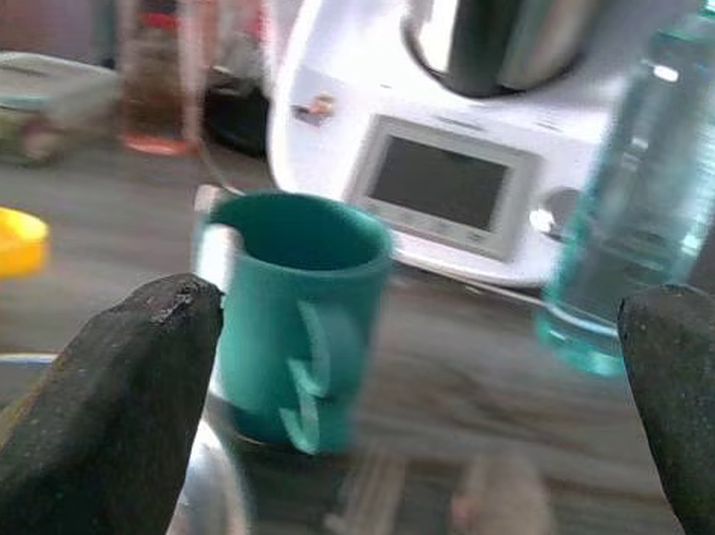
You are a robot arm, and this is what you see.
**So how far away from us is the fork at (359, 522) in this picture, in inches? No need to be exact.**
From the lens, the fork at (359, 522) is about 9 in away.

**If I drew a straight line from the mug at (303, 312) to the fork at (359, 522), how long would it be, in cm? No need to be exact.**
In the real scene, the mug at (303, 312) and the fork at (359, 522) are separated by 9 cm, point to point.

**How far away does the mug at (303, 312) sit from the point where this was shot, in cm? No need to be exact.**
The estimated depth of the mug at (303, 312) from the camera is 22 cm.

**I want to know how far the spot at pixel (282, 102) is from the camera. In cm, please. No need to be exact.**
The spot at pixel (282, 102) appears at a camera distance of 47 cm.

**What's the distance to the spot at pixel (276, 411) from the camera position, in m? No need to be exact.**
Measured from the camera, the spot at pixel (276, 411) is 0.24 m away.

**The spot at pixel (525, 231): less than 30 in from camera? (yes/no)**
Yes.

